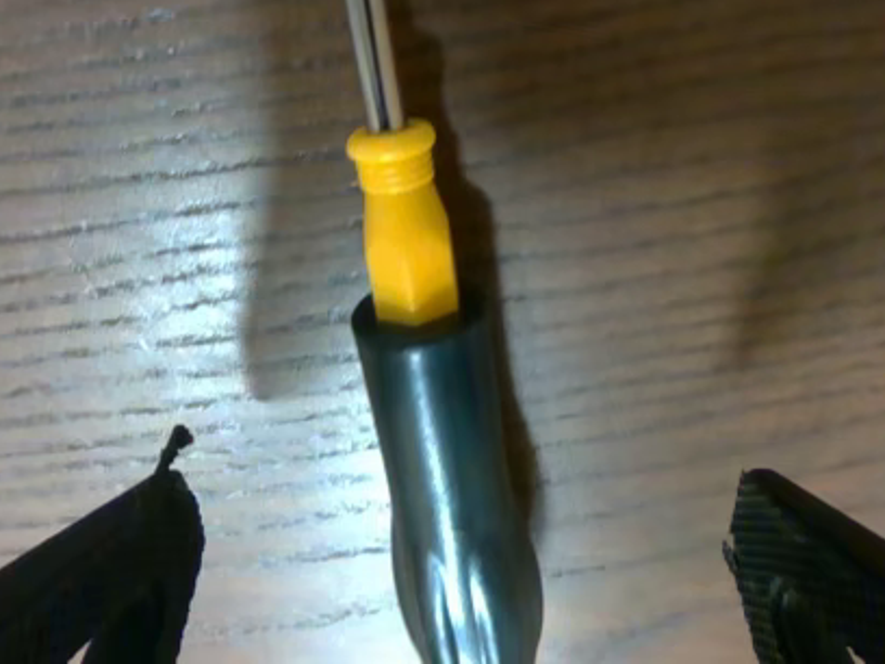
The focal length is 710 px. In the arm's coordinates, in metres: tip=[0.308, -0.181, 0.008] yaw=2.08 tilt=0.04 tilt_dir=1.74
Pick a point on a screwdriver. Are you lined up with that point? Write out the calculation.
Screwdriver: at (469, 586)
Where the gripper would land: (457, 504)
Gap right in the image ≈ 0.002 m
Gap up in the image ≈ -0.015 m
Image right, in the arm's axes = (cos(yaw), sin(yaw)) = (cos(2.08), sin(2.08)) = (-0.487, 0.873)
Image up, in the arm's axes = (-sin(yaw), cos(yaw)) = (-0.873, -0.487)
Move = gap right × image right + gap up × image up = 0.002 × (-0.487, 0.873) + (-0.015) × (-0.873, -0.487) = (0.012, 0.009) m
Target = tip + move = (0.308, -0.181) + (0.012, 0.009) = (0.320, -0.172) m
Distance to move = √(0.012² + 0.009²) = 0.015 m
Lined up (within 0.02 m)? 0.015 < 0.02, so yes
